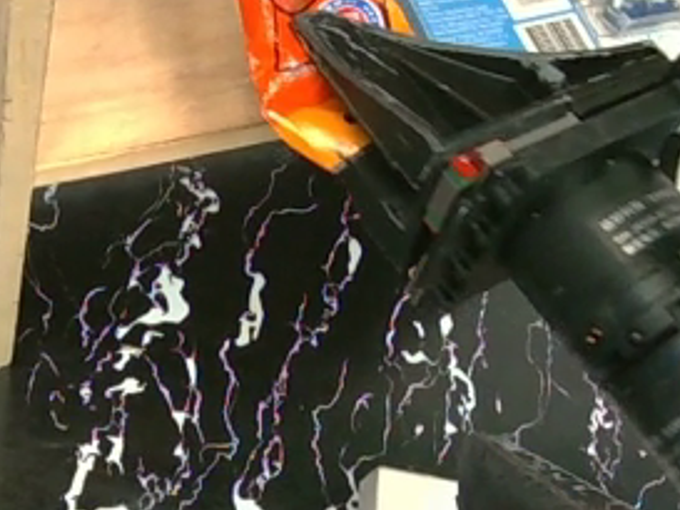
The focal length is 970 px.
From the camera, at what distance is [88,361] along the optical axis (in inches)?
21.81

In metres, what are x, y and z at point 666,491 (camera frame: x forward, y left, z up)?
(0.650, -0.207, -0.153)

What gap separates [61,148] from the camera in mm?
367

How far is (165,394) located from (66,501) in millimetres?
87

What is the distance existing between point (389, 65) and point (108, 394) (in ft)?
0.977

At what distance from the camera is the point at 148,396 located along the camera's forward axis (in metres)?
0.557

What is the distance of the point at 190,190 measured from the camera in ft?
2.070

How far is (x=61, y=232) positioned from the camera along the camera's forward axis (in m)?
0.585

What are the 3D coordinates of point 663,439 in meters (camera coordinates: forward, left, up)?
(0.292, -0.092, -0.054)

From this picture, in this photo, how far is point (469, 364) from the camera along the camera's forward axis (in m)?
0.643

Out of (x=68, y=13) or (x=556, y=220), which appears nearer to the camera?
(x=556, y=220)

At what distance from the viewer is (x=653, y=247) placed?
298 millimetres

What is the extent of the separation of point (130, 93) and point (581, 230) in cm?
18.6

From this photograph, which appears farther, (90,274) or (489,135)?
(90,274)

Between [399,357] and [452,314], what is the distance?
0.051 m

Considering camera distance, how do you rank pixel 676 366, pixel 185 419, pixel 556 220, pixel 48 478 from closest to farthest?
1. pixel 676 366
2. pixel 556 220
3. pixel 48 478
4. pixel 185 419

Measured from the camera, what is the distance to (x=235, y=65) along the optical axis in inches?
16.21

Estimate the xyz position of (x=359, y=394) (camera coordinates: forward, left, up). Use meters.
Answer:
(0.605, -0.011, -0.087)

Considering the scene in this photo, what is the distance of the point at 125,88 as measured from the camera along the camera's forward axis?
389mm

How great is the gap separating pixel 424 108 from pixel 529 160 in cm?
4.7

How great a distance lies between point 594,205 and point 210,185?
14.59 inches

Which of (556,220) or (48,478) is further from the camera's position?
(48,478)

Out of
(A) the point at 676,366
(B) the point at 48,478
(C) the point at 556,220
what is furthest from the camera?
(B) the point at 48,478
